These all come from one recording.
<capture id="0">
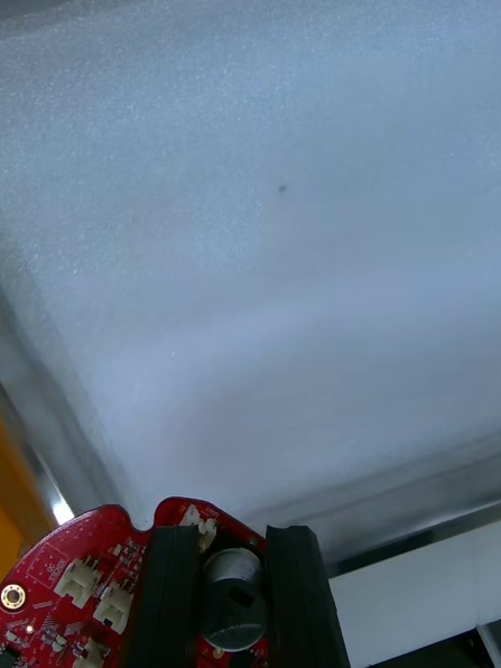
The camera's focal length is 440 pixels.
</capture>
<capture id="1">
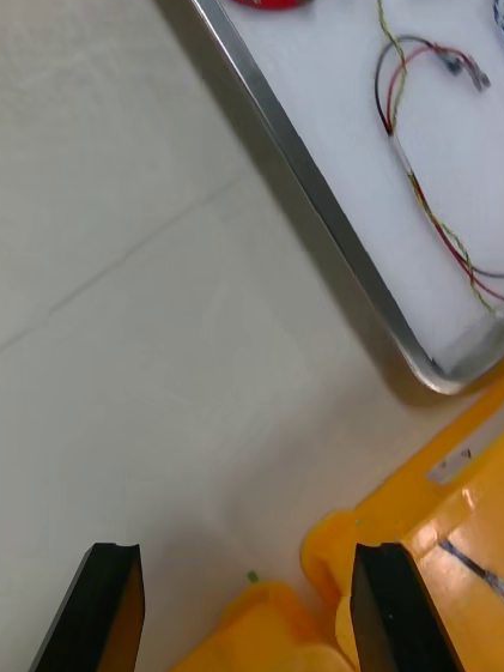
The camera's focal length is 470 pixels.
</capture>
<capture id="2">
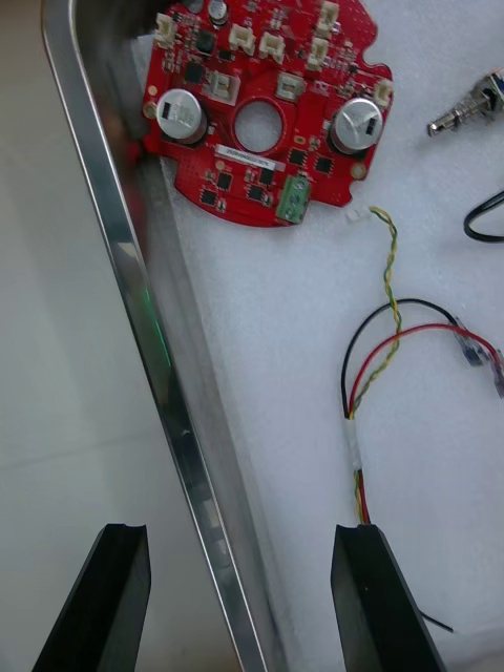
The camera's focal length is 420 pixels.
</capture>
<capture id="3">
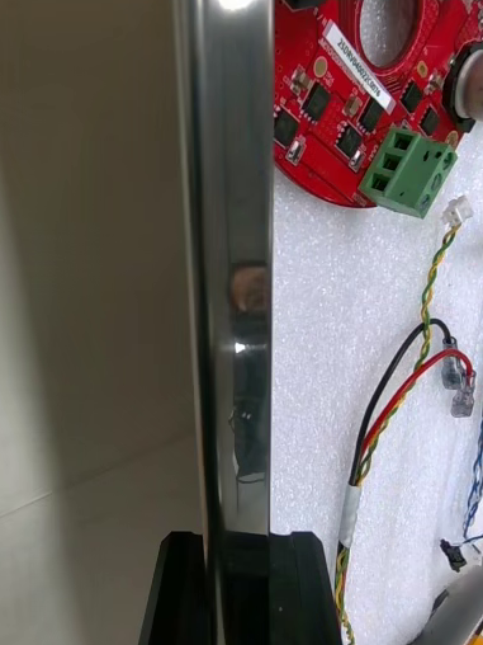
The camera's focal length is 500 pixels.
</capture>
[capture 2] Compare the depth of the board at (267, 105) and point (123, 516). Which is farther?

Point (123, 516).

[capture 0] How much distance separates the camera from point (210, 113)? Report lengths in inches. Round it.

~6 inches.

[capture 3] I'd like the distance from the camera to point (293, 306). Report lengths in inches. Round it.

~7 inches.

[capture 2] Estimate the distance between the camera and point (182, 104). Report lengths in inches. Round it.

~6 inches.

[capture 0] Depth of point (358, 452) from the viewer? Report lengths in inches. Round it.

~8 inches.

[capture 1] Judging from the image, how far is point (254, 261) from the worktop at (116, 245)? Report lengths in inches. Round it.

~3 inches.

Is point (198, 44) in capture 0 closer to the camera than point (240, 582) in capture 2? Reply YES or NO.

YES.

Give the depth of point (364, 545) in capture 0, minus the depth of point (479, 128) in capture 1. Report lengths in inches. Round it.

-4 inches.

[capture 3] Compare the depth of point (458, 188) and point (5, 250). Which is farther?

Point (458, 188).

